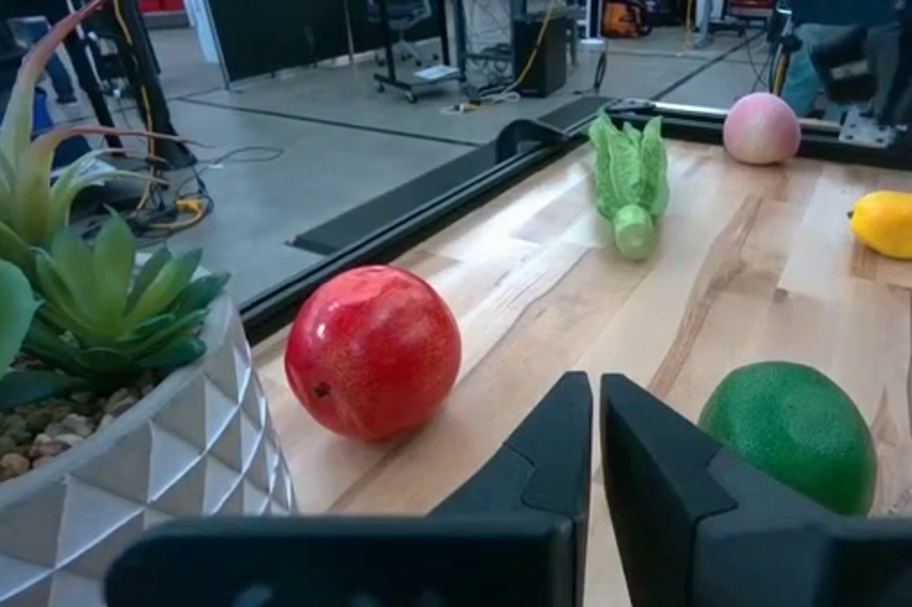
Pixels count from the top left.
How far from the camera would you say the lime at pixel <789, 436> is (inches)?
8.2 inches.

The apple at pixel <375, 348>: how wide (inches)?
3.0 inches.

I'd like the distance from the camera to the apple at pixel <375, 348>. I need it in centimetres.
25.2 centimetres.

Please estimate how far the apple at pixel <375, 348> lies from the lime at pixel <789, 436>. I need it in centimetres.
17.0 centimetres.

